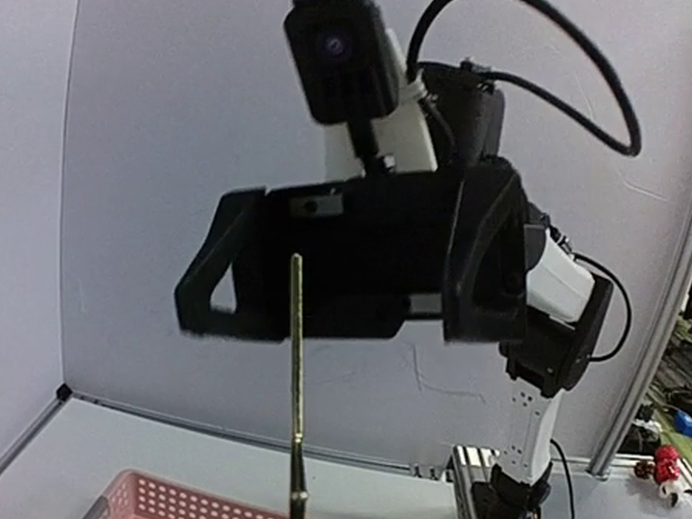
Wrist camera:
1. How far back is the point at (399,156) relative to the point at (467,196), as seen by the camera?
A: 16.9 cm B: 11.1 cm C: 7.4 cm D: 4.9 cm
C: 7.4 cm
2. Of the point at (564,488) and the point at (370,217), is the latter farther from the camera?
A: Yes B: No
B: No
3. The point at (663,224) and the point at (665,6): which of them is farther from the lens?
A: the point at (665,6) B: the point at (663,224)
B: the point at (663,224)
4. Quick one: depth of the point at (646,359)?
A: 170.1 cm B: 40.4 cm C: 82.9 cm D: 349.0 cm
C: 82.9 cm
